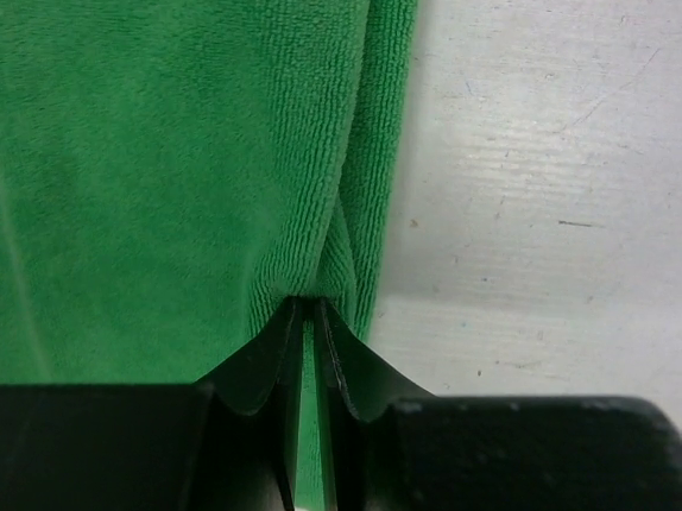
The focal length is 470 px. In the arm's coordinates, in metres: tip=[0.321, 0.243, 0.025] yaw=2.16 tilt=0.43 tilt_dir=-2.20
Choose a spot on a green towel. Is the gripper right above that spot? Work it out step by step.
Green towel: pixel (160, 137)
Where the gripper would land: (312, 290)
Gap right in the picture: about -0.044 m
Gap up in the picture: about 0.051 m
Picture right, in the arm's axes = (cos(yaw), sin(yaw)) = (cos(2.16), sin(2.16)) = (-0.556, 0.831)
Picture up, in the arm's axes = (-sin(yaw), cos(yaw)) = (-0.831, -0.556)
Move = gap right * picture right + gap up * picture up = -0.044 * (-0.556, 0.831) + 0.051 * (-0.831, -0.556) = (-0.018, -0.065) m
New position = tip + move = (0.321, 0.243) + (-0.018, -0.065) = (0.303, 0.178) m
Length of the move = sqrt((-0.018)^2 + (-0.065)^2) = 0.067 m
Lined up (within 0.02 m)? 0.067 >= 0.02, so no
